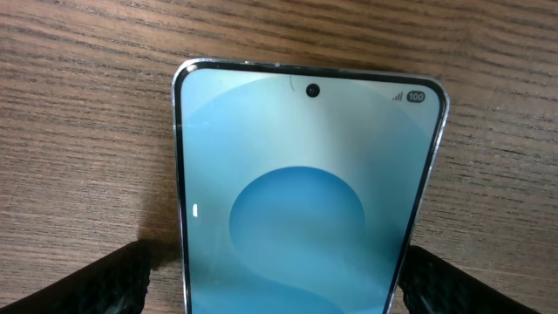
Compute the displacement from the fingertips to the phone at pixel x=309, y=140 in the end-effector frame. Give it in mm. 9 right, 43 up and 1 back
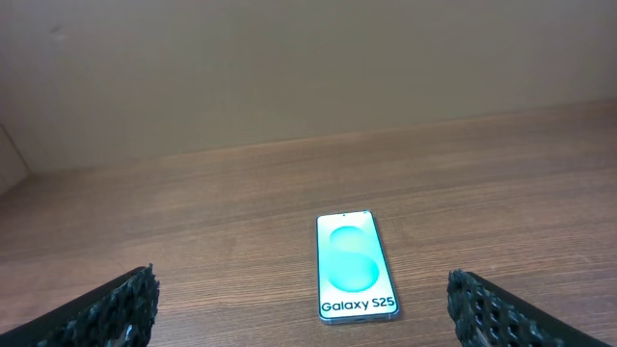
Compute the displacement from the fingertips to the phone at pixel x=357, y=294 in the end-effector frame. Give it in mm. 44 right, 152 down and 138 forward
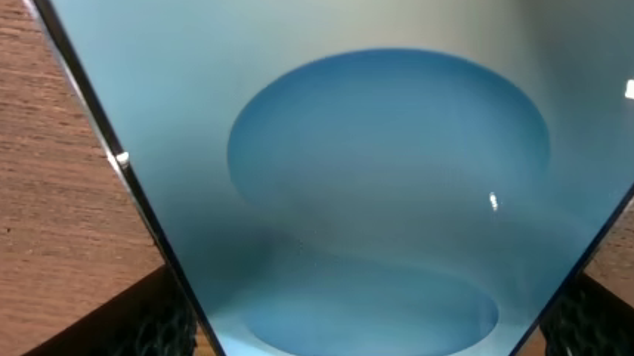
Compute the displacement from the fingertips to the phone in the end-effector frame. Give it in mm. 4 right, 55 up and 17 back
